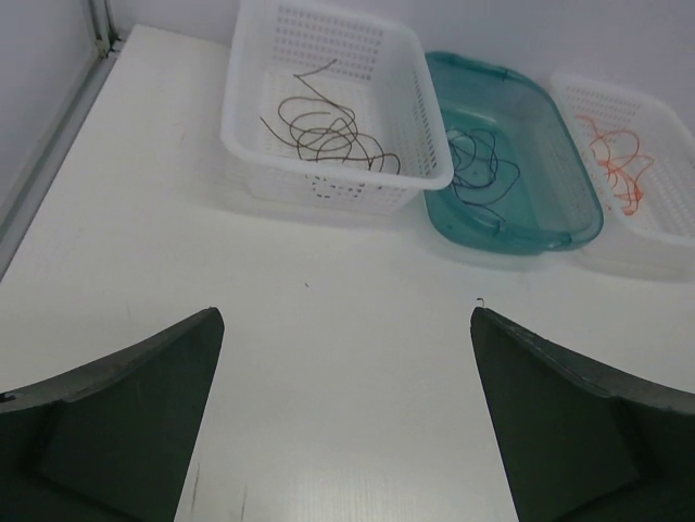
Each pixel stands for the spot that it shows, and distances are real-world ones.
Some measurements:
Question: Measure the spot at pixel (33,396) to the spot at pixel (217,69), straight line. Roughly is fine.
Answer: That's roughly 674 mm.

Question: Has the spot at pixel (217,69) got more than 1000 mm of space between it and the camera? True or false?
Answer: False

Question: Along the viewing direction, how far away is the spot at pixel (449,413)? Roughly is fine.
Answer: That's 447 mm.

Question: what is distance of the spot at pixel (205,256) to the camera
Roughly is fine.
Answer: Around 470 mm.

Question: What's the camera's distance to the spot at pixel (253,113)? Roughly is fine.
Answer: Roughly 598 mm.

Question: does the spot at pixel (277,173) sit closer to the lens than the spot at pixel (33,396) does
True or false?
Answer: False

